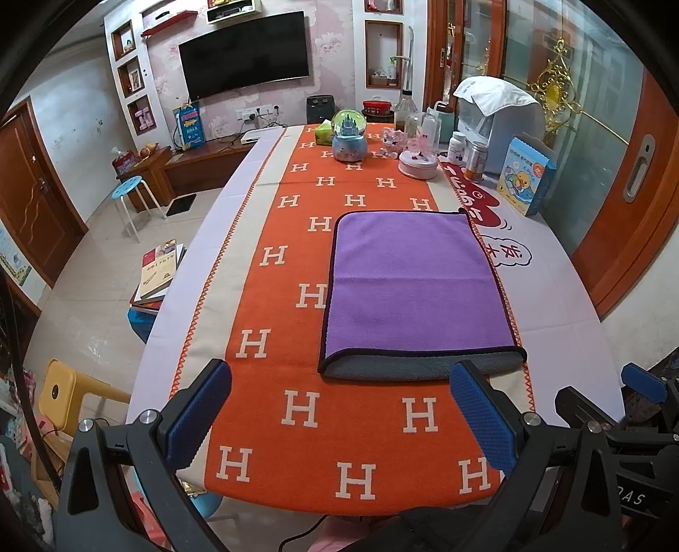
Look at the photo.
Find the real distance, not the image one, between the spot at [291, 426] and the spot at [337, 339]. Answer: 5.2 in
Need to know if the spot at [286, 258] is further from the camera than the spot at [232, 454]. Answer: Yes
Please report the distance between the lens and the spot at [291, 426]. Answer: 11.2 in
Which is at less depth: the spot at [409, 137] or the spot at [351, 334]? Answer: The spot at [351, 334]
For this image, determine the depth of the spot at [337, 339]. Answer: 13.9 in
